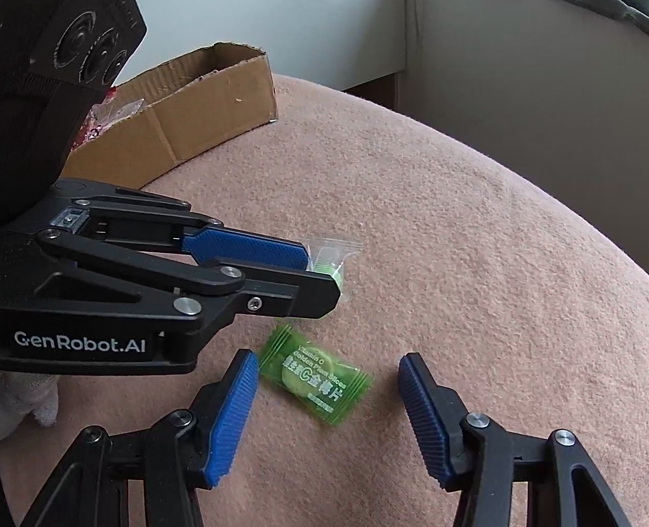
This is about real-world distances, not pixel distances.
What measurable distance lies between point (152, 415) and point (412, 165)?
0.21 m

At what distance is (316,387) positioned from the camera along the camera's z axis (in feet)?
0.38

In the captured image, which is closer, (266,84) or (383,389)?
(383,389)

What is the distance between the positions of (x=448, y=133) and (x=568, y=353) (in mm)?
685

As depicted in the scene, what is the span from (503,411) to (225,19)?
1.769 feet

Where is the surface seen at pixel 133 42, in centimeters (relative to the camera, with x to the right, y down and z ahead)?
(-8.2, -9.8, 9.3)

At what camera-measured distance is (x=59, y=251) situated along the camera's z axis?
0.07 m

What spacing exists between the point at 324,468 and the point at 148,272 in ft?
0.30

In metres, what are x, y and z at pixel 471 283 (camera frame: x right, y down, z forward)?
(0.071, 0.009, 0.141)

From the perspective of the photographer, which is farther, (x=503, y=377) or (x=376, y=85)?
(x=376, y=85)

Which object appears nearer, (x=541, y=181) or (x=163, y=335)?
(x=163, y=335)

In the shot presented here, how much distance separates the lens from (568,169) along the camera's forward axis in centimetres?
46.0

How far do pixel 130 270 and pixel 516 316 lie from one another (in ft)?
0.51

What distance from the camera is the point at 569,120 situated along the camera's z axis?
1.317 feet

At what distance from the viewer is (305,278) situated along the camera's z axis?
0.12 meters

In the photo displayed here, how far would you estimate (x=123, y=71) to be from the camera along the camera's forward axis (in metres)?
0.30

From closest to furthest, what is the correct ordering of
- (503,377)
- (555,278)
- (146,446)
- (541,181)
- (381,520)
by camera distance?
(146,446) < (381,520) < (503,377) < (555,278) < (541,181)

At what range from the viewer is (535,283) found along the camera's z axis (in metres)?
0.14

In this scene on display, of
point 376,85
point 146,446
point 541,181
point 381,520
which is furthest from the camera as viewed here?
point 376,85

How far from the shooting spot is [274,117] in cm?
25.8

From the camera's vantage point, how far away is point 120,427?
11.1cm

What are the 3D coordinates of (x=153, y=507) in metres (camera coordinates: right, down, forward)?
(-0.032, 0.045, 0.039)

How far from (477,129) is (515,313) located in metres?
0.62
